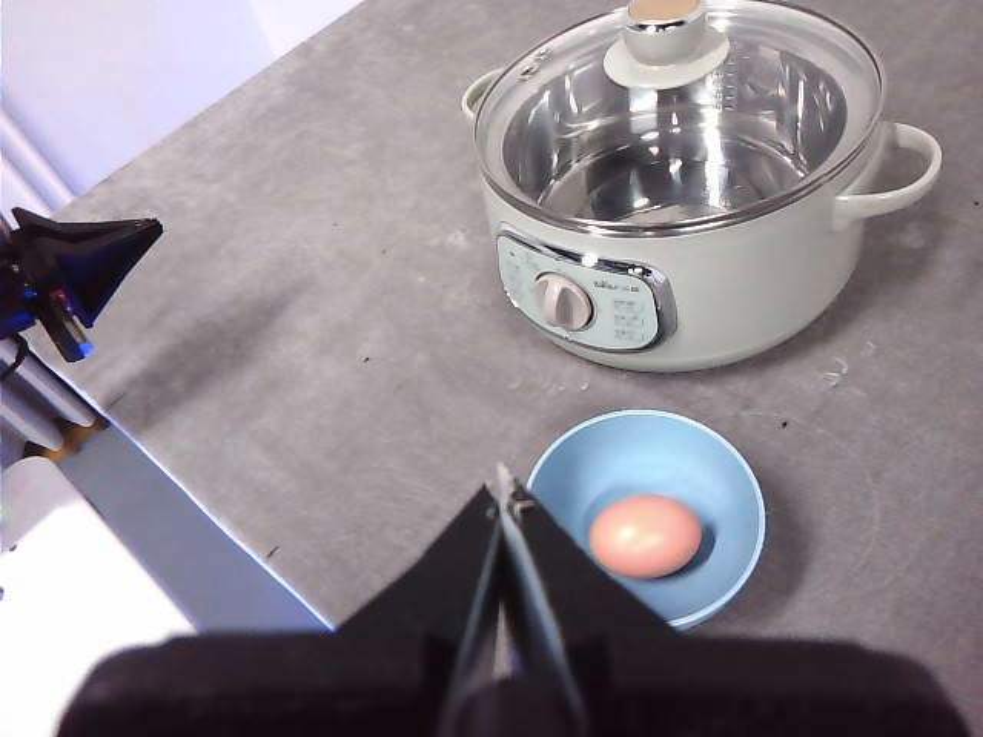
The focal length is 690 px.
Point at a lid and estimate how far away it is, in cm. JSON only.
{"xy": [589, 152], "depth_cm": 50.6}
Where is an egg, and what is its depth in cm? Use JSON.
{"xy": [647, 536], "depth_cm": 36.1}
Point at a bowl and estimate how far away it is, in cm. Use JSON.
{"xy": [633, 452], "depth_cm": 39.9}
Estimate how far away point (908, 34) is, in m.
0.637
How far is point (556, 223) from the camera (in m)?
0.382
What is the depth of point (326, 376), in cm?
53.2
